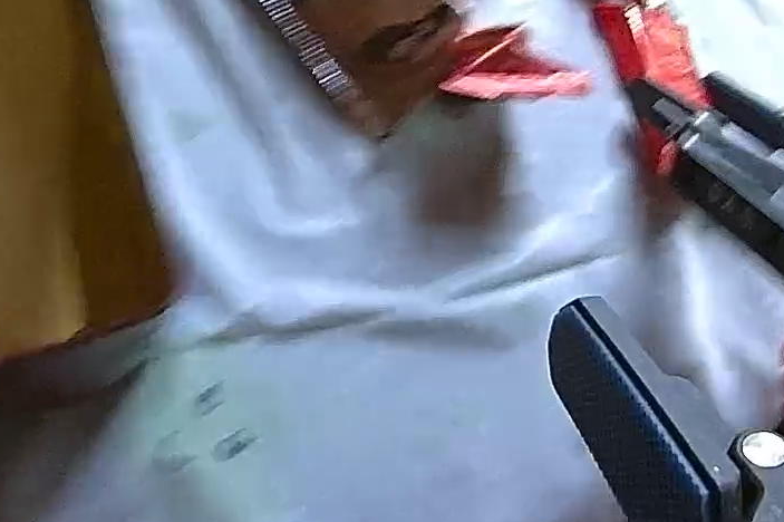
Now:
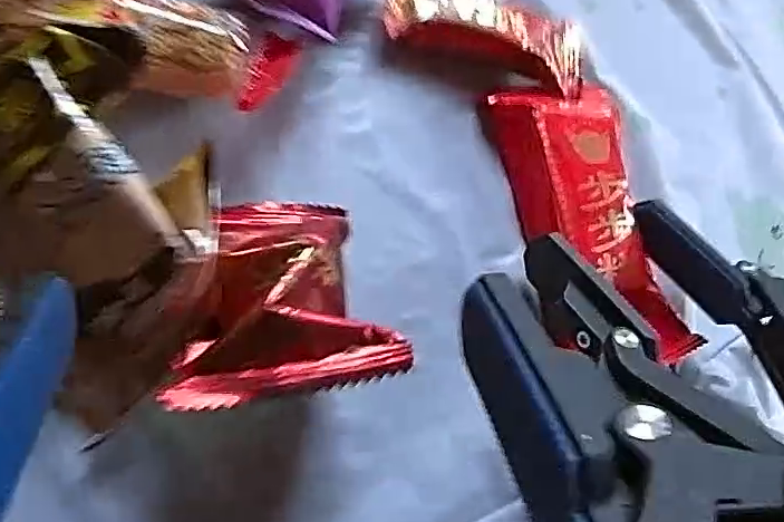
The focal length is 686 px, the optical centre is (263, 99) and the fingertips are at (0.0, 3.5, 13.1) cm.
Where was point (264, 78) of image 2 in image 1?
out of view
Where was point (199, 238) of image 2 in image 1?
[463, 1]
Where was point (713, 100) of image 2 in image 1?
[755, 43]
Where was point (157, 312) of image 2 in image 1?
[435, 46]
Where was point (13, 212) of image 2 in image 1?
out of view
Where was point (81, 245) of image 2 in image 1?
out of view
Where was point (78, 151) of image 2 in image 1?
out of view
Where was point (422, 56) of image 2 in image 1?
out of view
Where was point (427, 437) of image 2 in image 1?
[582, 189]
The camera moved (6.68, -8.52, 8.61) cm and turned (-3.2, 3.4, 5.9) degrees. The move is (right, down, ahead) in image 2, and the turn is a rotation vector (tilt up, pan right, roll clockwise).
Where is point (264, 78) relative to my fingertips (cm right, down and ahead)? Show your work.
Same point in image 1: out of view, so can't triangulate
Depth by eye: about 19.9 cm
Right of the camera = (x - centre x) * depth / focal length = (264 - 263) * 19.9 / 686 = 0.0 cm
Down from the camera = (y - centre y) * depth / focal length = (78 - 99) * 19.9 / 686 = -0.6 cm
From the fingertips = (right, down, depth) - fingertips = (0.0, -0.6, 19.9) - (0.0, 3.5, 13.1) = (0.0, -4.1, 6.8) cm
Between the fingers? no
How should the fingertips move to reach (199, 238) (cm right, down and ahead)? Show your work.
Same point in image 1: (463, 1)
Lens distortion: small
Without the rotation = (463, 1) rotated by (3.2, -3.4, -5.9) degrees = (408, -55)
Shift in y = -55 - 238 = -293 px
Pixels from centre = -55 - 99 = -154 px
Depth = (focal length * move down - pixels from centre * move ahead) / shift = (686 * (-8.52) - (-154) * 8.61) / (-293) = (-5844.72 - (-1325.94)) / (-293) = -4518.78 / (-293) = 15.4 cm
Right of the camera = (x - centre x) * depth / focal length = (199 - 263) * 15.4 / 686 = -1.4 cm
Down from the camera = (y - centre y) * depth / focal length = (238 - 99) * 15.4 / 686 = 3.1 cm
From the fingertips = (right, down, depth) - fingertips = (-1.4, 3.1, 15.4) - (0.0, 3.5, 13.1) = (-1.4, -0.4, 2.3) cm
Between the fingers? no
